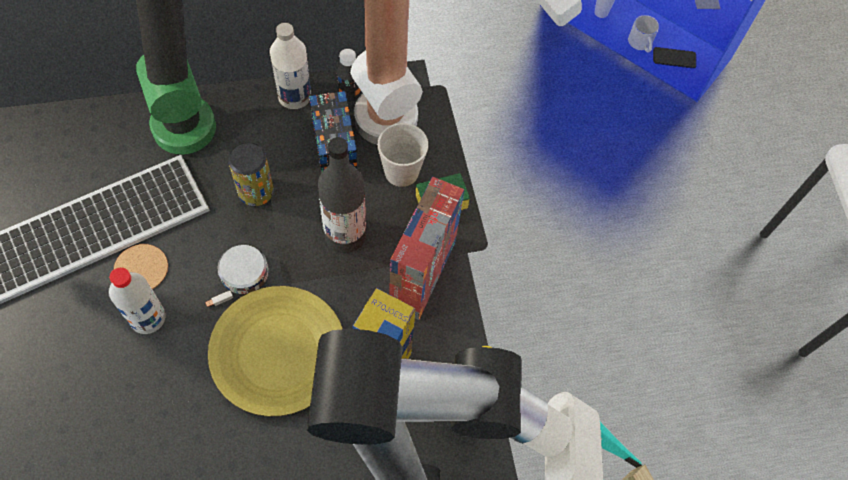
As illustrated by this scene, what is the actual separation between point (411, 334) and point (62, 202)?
71.1 cm

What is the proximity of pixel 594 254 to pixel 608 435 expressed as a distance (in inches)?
58.77

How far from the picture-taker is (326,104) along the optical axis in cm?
159.8

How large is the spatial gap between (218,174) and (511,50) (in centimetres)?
152.4

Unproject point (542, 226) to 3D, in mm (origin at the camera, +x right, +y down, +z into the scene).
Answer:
(359, -41, 2574)

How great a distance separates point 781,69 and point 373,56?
1.949 metres

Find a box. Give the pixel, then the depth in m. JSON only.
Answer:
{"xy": [332, 125], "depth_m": 1.578}

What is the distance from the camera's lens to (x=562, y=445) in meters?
1.005

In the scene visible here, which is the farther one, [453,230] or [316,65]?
[316,65]

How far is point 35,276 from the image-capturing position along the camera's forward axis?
1.480 m

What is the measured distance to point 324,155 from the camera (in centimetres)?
155.2

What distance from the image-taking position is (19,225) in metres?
1.525

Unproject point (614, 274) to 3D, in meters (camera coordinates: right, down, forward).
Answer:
(0.563, 0.102, 2.513)

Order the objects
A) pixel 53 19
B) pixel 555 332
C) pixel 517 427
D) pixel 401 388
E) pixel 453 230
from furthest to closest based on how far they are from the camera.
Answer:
1. pixel 555 332
2. pixel 53 19
3. pixel 453 230
4. pixel 517 427
5. pixel 401 388

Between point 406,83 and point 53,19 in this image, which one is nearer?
point 406,83

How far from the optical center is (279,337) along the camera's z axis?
1464 mm

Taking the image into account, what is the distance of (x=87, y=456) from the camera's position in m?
1.364

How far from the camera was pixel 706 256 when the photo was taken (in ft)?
8.378
